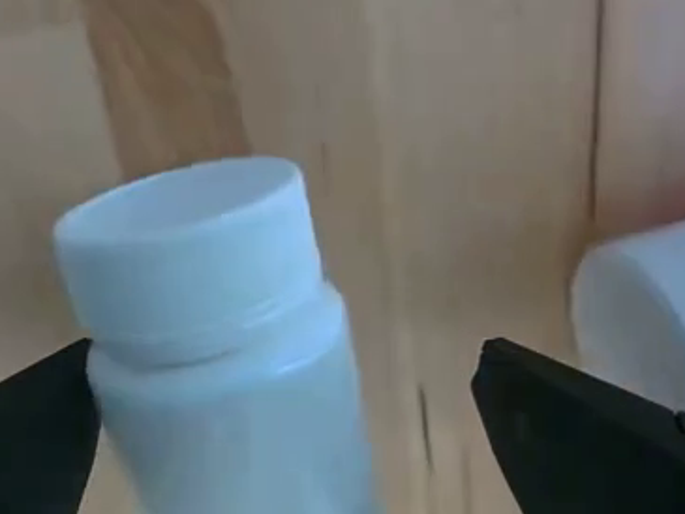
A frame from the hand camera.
Seen from the camera, the point at (x=507, y=60) lies at a depth of 13.0 centimetres.
The image puts the point at (x=340, y=47) at a depth of 12.4 centimetres.
The camera sees the point at (x=554, y=381) at a depth of 9.2 centimetres.
